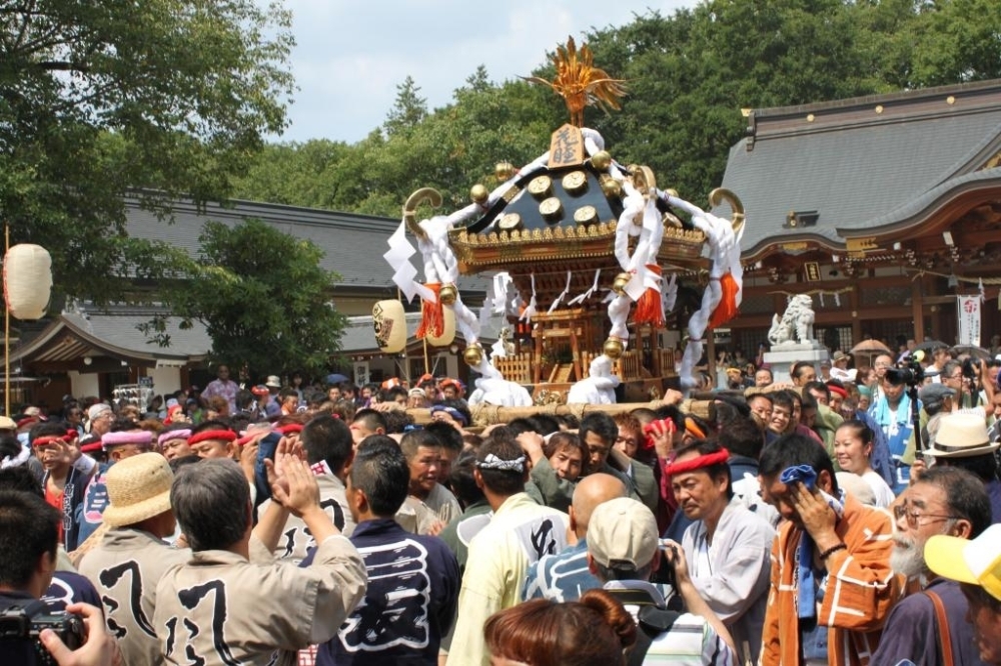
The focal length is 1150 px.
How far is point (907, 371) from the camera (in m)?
6.309
